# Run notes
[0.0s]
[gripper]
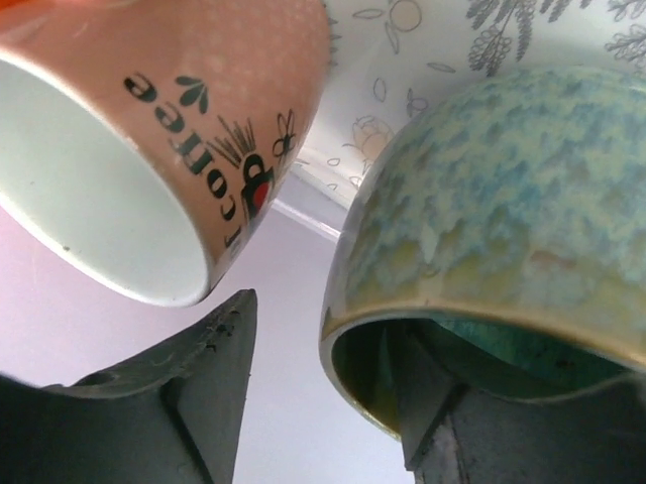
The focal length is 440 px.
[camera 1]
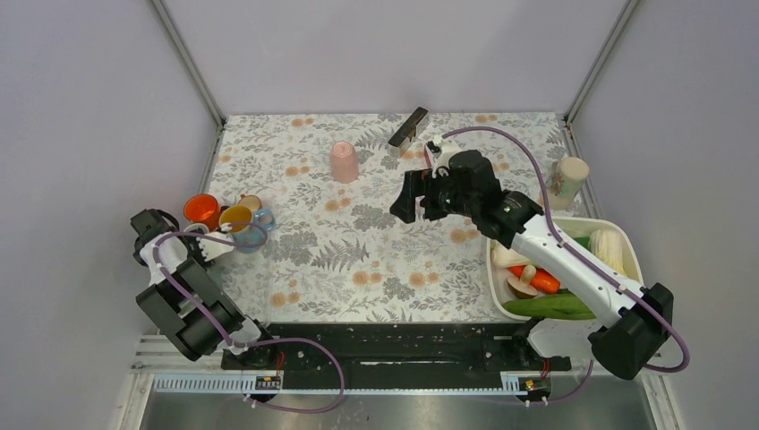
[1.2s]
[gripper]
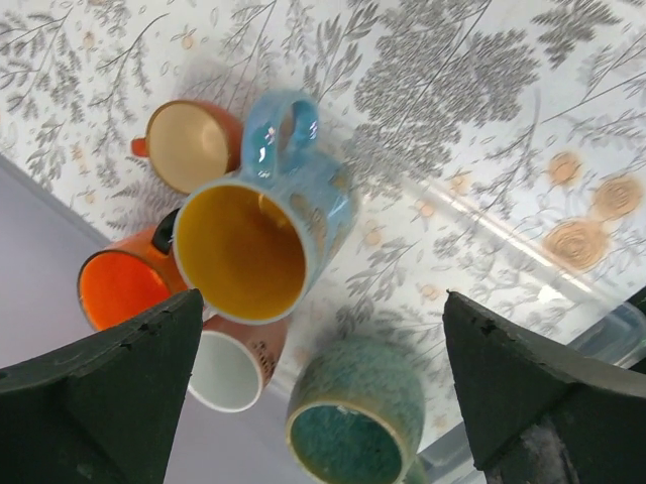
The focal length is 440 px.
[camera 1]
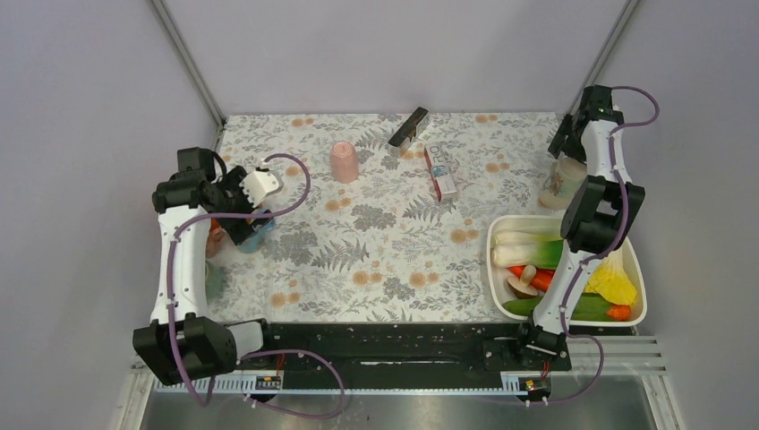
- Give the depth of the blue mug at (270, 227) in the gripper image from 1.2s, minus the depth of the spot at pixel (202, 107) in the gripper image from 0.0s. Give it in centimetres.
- 26 centimetres.
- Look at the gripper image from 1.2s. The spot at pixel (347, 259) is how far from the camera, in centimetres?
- 35 centimetres.
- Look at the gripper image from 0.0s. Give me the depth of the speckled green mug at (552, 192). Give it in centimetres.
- 7 centimetres.
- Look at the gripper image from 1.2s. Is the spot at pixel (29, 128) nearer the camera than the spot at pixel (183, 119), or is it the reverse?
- The spot at pixel (183, 119).
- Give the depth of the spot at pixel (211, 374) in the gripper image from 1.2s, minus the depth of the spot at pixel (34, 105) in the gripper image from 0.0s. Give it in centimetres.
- 23 centimetres.
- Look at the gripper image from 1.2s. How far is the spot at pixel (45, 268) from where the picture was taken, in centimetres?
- 41 centimetres.
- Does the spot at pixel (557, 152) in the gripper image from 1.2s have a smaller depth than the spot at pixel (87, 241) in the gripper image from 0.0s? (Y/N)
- N.
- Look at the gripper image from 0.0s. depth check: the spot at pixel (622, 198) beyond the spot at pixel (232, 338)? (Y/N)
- N.
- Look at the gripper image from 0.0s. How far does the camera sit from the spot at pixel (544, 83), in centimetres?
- 9 centimetres.
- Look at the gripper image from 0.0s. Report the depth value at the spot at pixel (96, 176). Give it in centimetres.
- 11 centimetres.
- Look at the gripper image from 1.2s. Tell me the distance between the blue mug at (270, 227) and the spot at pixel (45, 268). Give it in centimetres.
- 24 centimetres.
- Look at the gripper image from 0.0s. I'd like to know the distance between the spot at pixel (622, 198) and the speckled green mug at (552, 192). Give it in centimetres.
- 1 centimetre.
